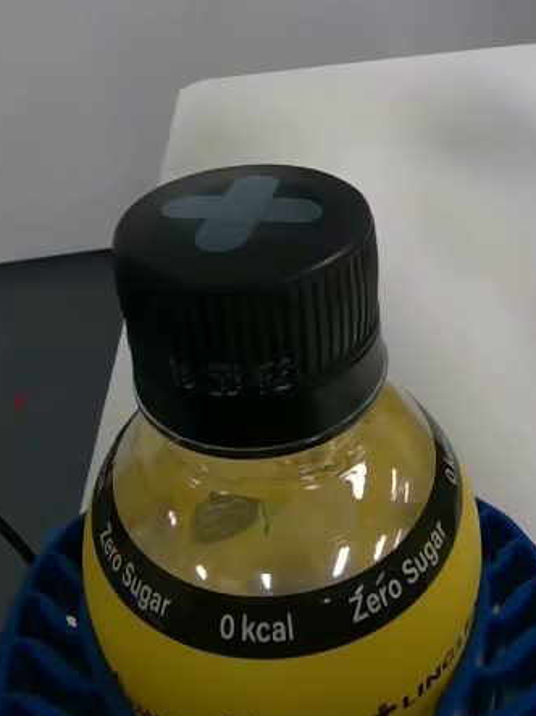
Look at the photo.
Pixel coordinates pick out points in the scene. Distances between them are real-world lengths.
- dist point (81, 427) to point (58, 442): 0.05 metres
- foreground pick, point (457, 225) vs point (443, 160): Point (457, 225)
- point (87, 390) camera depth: 1.45 metres
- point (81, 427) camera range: 1.36 metres
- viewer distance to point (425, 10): 1.48 metres
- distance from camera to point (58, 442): 1.34 metres
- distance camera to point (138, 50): 1.50 metres
